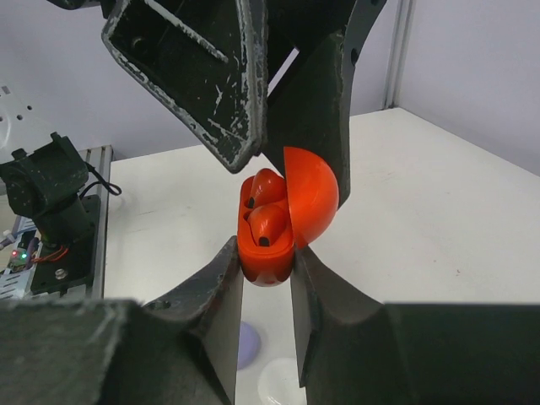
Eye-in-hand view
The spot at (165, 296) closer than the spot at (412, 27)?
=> yes
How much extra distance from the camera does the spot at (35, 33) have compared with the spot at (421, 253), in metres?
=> approximately 0.149 m
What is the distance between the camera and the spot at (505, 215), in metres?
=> approximately 0.479 m
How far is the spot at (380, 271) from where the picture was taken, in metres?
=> approximately 0.403 m
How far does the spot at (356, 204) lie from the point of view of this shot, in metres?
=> approximately 0.515 m
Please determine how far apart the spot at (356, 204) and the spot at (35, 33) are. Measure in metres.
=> approximately 0.631 m
